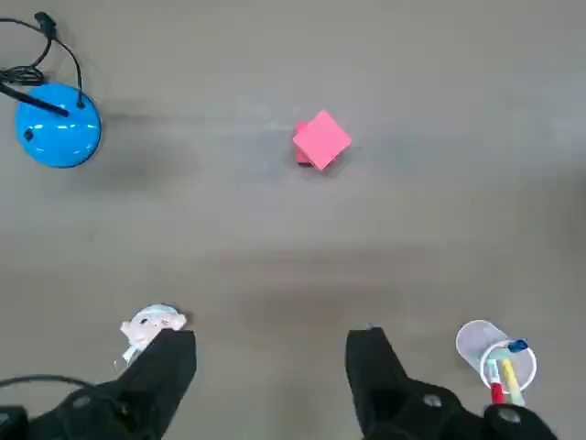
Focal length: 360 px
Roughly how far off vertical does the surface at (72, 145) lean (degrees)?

84

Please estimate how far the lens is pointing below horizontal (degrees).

84

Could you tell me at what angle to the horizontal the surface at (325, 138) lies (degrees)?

0

